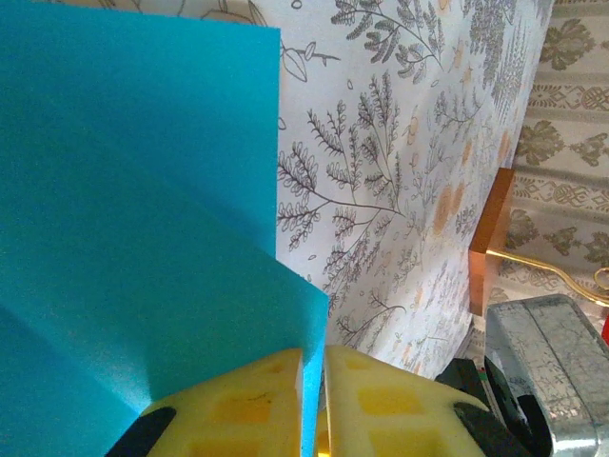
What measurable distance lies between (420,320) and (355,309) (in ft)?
0.48

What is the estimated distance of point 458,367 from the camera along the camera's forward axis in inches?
6.24

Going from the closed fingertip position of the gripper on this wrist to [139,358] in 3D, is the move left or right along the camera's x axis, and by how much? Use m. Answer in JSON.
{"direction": "left", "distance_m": 0.033}

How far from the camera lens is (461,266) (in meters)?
0.41

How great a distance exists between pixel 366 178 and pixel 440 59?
0.09 meters

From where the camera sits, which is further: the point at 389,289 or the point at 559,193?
the point at 559,193

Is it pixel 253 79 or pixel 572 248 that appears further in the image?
pixel 572 248

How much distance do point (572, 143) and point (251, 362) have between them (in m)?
0.65

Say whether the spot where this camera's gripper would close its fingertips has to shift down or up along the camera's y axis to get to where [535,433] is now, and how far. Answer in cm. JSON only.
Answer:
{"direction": "down", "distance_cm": 2.0}

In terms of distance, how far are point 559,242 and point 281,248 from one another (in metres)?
0.62

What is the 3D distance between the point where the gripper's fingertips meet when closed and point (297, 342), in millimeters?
11

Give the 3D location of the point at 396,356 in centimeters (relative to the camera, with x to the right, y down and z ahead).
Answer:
(6.5, 9.3, 27.0)

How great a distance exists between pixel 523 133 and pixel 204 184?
2.109ft

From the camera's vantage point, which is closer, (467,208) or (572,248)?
(467,208)

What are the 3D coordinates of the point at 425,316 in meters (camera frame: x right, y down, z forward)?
(0.101, 0.075, 0.316)

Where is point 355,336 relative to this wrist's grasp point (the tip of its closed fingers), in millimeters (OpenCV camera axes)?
(22, 20, 95)

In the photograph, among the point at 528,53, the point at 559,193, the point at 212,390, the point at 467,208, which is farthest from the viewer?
the point at 559,193

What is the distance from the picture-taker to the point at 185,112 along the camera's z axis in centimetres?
7.1

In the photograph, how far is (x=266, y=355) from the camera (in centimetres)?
8.3

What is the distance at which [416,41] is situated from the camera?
0.16 metres

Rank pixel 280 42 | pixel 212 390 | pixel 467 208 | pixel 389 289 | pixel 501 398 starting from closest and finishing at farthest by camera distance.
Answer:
pixel 212 390
pixel 280 42
pixel 501 398
pixel 389 289
pixel 467 208

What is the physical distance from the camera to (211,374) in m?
0.08

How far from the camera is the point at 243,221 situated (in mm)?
93

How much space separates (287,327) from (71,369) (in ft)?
0.14

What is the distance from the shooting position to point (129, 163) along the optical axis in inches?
2.37

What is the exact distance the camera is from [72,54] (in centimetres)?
5.3

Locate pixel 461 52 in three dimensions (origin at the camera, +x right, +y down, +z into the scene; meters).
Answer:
(0.091, -0.104, 0.217)
